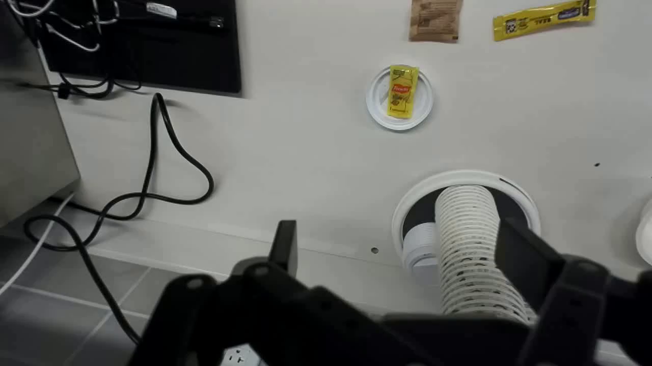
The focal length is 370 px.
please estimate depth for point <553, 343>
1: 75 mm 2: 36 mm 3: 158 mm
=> 1
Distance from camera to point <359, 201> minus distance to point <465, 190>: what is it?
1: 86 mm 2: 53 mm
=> 1
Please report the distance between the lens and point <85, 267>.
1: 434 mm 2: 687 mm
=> 2
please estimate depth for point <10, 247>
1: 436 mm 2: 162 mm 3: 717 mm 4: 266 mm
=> 3
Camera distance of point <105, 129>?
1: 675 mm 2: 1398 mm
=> 1
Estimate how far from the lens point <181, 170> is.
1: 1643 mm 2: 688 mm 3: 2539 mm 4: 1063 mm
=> 2
